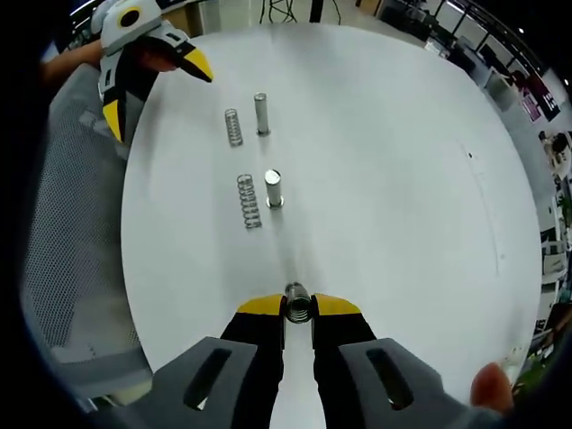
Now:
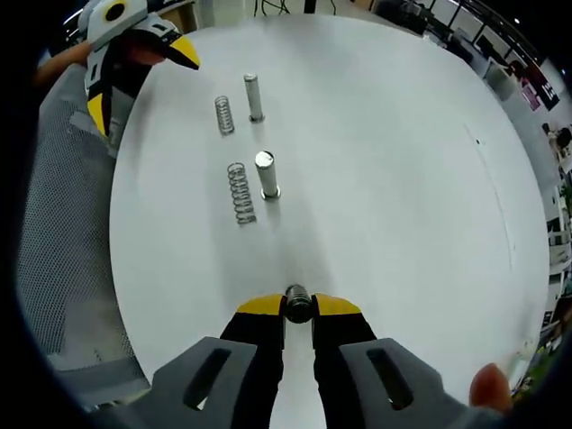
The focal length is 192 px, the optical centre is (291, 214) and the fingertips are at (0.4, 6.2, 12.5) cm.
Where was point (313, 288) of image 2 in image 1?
[308, 288]
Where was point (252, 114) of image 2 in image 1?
[259, 127]
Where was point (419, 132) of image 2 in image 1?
[413, 145]
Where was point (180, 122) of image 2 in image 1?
[191, 130]
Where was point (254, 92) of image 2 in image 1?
[262, 108]
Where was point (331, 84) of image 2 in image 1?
[334, 97]
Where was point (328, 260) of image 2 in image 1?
[323, 263]
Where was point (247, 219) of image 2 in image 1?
[253, 225]
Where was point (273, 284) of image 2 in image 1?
[273, 284]
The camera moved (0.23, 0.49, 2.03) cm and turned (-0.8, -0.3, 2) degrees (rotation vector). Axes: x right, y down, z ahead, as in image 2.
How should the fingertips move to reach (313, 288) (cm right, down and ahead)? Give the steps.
Same point in image 1: (308, 288)
Lens distortion: small
With the camera's turn undone = (308, 288) rotated by (0.8, 0.3, -2) degrees = (311, 284)
Parallax in y = 284 - 288 = -4 px, too small to triangulate
Estimated depth: about 14.4 cm
Right of the camera: about 1.7 cm
Down from the camera: about 5.9 cm
From the fingertips = (right, down, depth) - fingertips = (1.7, 5.9, 14.4) - (0.4, 6.2, 12.5) = (1.3, -0.3, 1.9) cm
Between the fingers? no
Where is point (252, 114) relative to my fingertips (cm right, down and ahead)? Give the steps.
Same point in image 1: (259, 127)
Lens distortion: too large to triangulate
Estimated depth: about 17.4 cm
Right of the camera: about -4.0 cm
Down from the camera: about -10.3 cm
From the fingertips = (right, down, depth) - fingertips = (-4.0, -10.3, 17.4) - (0.4, 6.2, 12.5) = (-4.4, -16.5, 4.9) cm
Between the fingers? no
